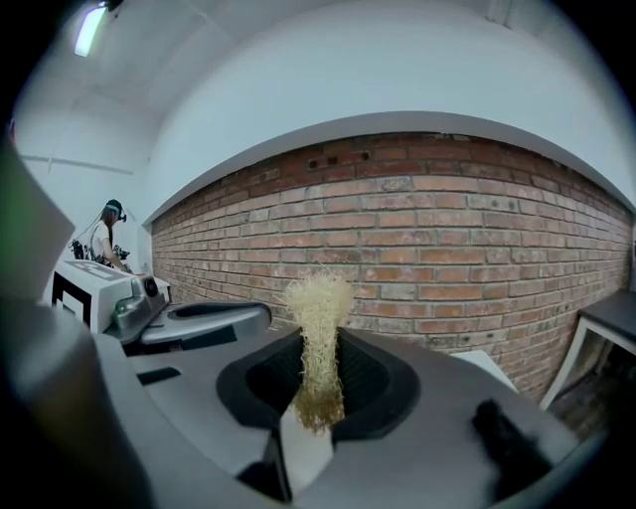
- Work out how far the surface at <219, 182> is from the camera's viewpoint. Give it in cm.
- I'd say 74.2 centimetres.
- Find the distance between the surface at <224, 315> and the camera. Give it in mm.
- 104 millimetres or so.
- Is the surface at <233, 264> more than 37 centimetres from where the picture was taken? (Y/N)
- Y
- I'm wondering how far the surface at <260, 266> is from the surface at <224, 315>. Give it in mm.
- Looks like 564 millimetres.
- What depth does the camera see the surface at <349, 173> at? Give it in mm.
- Approximately 488 millimetres.
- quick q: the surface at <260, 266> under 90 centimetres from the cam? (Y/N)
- Y
